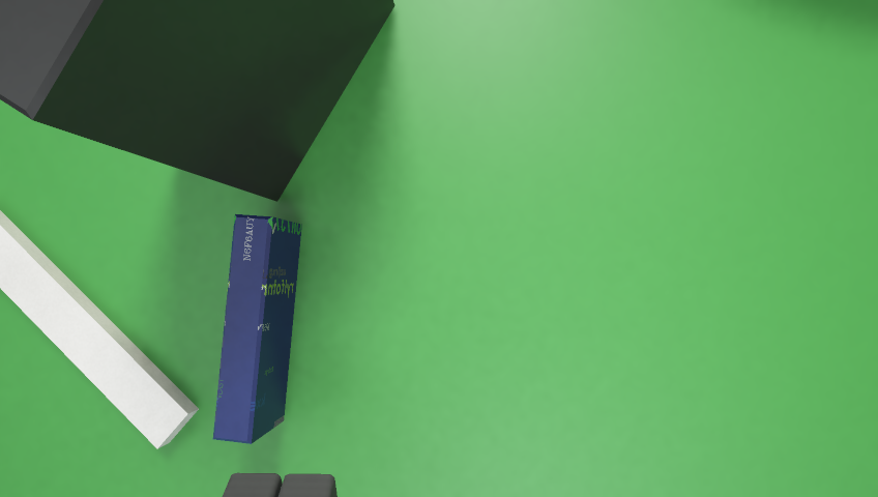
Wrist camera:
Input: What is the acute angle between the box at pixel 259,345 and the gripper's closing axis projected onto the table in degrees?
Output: 86°
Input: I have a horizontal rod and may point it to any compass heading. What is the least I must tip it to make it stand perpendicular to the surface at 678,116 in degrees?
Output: 90°
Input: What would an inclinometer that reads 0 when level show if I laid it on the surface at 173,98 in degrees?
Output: 90°
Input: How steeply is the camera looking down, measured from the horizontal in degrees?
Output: 84°
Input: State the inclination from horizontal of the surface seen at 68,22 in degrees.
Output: 0°
